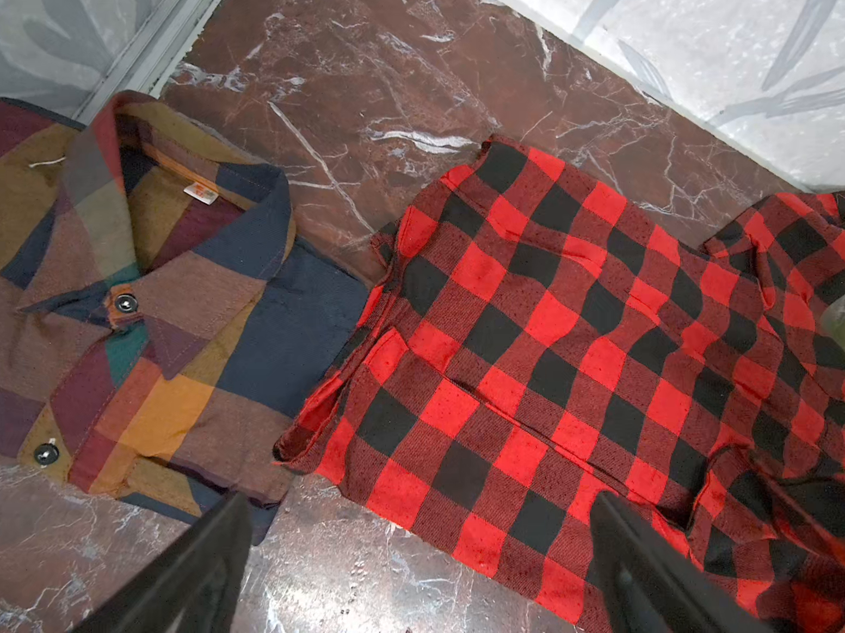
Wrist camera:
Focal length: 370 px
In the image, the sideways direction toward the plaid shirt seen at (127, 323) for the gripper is left.
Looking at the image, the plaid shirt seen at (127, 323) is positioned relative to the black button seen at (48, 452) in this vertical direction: up.
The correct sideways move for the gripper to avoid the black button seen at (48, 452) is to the right.
